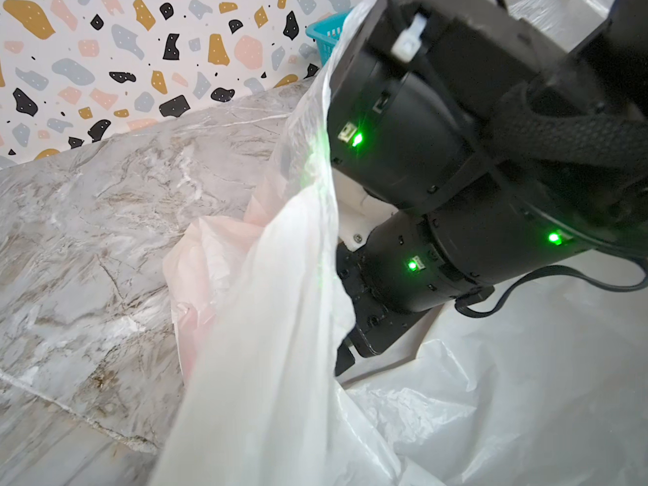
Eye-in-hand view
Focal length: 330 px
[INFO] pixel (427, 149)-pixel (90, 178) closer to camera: Pixel (427, 149)
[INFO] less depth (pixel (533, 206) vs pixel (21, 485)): Pixel (533, 206)
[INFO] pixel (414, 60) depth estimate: 4 in
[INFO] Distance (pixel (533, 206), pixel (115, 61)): 26 in
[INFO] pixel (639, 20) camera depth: 5 in
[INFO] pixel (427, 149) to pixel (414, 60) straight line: 1 in
